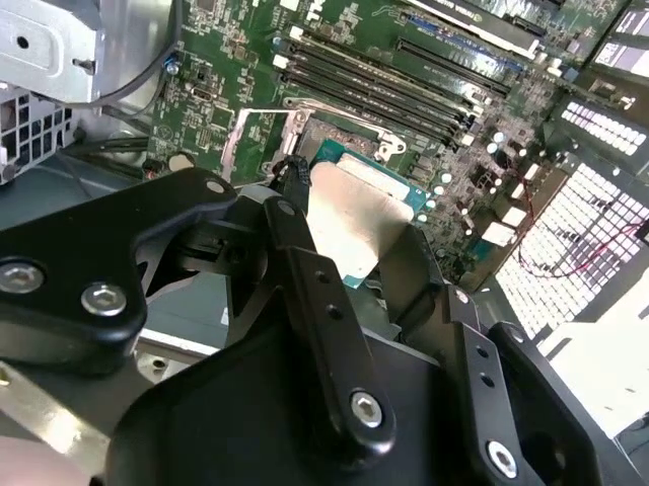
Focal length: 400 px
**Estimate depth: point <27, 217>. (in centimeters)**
I'd estimate 27.5 centimetres.

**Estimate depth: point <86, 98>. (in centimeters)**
I'd estimate 22.6 centimetres.

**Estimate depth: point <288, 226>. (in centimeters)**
I'd estimate 10.4 centimetres.

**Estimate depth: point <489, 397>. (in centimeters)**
I'd estimate 7.9 centimetres.

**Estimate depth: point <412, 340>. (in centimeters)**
I'd estimate 11.8 centimetres.

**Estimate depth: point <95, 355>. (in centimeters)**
I'd estimate 6.0 centimetres.

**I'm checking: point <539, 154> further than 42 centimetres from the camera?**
no

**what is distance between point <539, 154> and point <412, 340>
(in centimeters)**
It comes to 26.0 centimetres.

